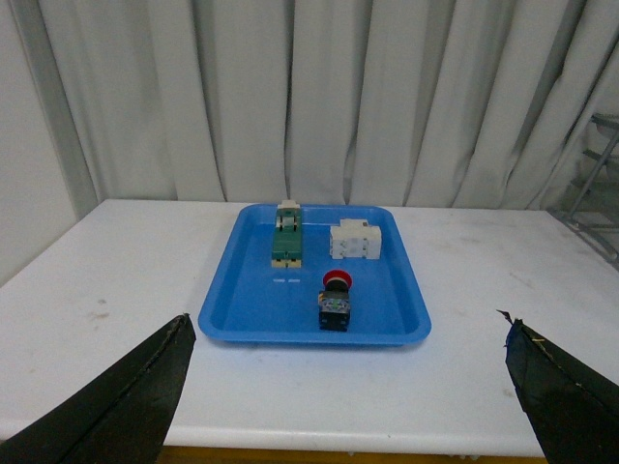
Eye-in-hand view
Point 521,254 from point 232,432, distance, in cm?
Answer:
about 51.3 centimeters
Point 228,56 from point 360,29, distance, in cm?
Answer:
about 20.7 centimeters
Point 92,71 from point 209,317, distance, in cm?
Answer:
about 47.9 centimeters
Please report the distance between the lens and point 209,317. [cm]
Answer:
about 43.3 centimeters
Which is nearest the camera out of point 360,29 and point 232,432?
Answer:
point 232,432
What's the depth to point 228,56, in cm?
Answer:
about 60.0 centimeters
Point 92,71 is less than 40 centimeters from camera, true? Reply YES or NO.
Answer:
NO
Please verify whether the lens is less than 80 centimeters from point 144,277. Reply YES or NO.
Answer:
YES
